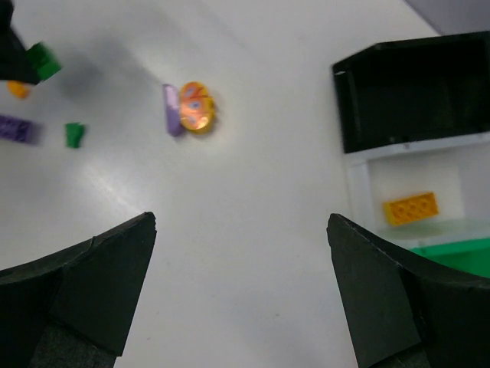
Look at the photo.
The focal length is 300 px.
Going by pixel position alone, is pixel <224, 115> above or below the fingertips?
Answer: above
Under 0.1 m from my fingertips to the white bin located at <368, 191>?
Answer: no
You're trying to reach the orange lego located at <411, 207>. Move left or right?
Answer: right
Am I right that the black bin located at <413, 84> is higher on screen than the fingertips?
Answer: yes
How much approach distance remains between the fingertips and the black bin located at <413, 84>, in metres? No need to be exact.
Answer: approximately 0.30 m
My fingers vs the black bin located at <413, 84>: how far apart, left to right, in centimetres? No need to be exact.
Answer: right 23 cm
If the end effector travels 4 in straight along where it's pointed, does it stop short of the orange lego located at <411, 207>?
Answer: yes
